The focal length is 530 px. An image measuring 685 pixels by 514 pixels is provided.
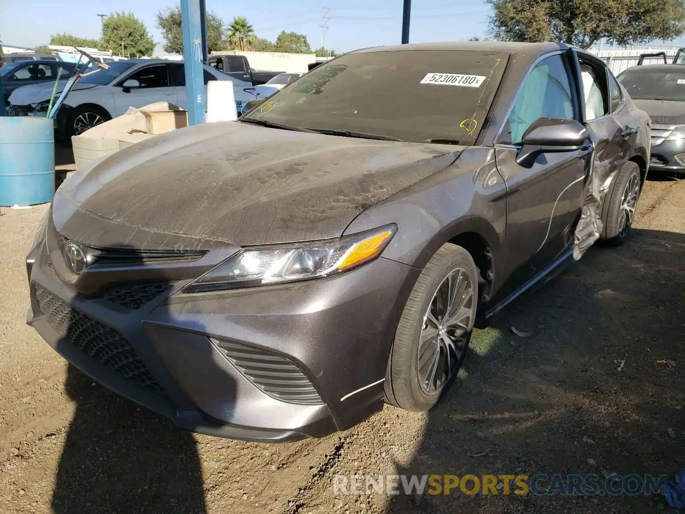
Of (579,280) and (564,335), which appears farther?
(579,280)

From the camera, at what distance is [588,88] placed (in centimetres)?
386

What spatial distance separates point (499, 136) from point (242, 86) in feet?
31.5

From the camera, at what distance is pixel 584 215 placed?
3.85 meters

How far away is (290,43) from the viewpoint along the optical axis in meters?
74.4

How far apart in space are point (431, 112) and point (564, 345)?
61.8 inches

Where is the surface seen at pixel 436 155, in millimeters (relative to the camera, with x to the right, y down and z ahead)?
(425, -457, 2389)

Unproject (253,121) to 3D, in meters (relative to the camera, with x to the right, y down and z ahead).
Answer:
(-0.56, -0.86, 3.34)

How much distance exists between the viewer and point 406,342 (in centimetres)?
206

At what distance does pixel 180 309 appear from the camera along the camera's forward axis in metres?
1.75

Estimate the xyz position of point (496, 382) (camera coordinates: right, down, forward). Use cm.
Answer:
(79, 64, 273)

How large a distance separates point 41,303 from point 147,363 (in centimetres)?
83

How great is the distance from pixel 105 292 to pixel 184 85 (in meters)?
9.80

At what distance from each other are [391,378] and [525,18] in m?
21.9

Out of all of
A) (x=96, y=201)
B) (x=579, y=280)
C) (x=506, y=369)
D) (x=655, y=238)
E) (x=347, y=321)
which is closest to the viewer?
(x=347, y=321)

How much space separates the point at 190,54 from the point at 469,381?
495 centimetres

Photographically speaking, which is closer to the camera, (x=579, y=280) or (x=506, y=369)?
(x=506, y=369)

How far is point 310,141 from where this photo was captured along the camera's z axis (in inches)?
106

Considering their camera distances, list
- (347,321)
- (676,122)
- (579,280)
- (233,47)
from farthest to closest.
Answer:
1. (233,47)
2. (676,122)
3. (579,280)
4. (347,321)

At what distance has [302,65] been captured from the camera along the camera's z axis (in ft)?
142

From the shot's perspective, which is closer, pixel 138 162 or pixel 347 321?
pixel 347 321

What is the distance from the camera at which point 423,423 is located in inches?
94.7

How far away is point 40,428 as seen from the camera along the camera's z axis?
2.32m
